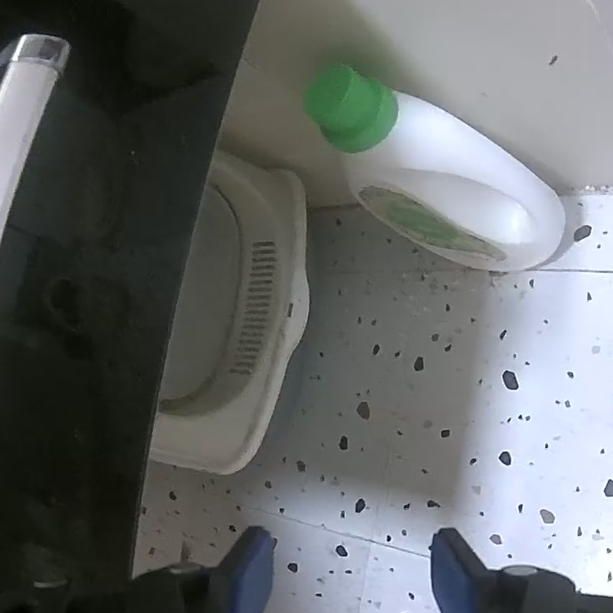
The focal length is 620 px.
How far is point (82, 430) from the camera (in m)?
0.247
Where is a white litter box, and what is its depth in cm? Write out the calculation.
Pixel: (241, 313)
Edge pixels: (204, 469), (275, 170)
Size in pixels = sqrt((275 - 204)^2 + (469 - 170)^2) = 307 px
Real size ≈ 31.7 cm
Distance = focal length * real size / size in pixels = 620 * 31.7 / 307 = 64.0 cm
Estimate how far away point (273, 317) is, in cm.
60.2
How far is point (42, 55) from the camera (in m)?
0.174
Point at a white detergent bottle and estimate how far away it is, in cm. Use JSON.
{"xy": [421, 170], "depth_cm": 45.5}
